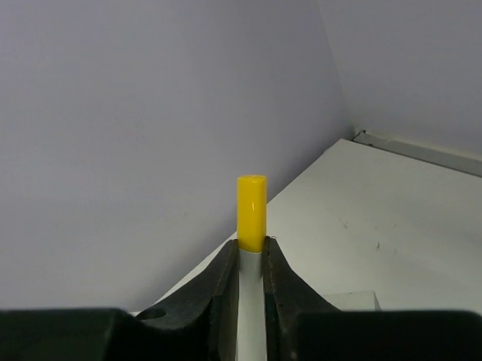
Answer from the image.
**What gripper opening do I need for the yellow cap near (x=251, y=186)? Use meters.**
0.011 m

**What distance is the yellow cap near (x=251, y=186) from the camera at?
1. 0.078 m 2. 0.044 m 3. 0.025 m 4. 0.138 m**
4. 0.138 m

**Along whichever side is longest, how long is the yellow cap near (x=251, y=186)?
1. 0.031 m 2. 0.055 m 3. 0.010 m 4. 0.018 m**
1. 0.031 m

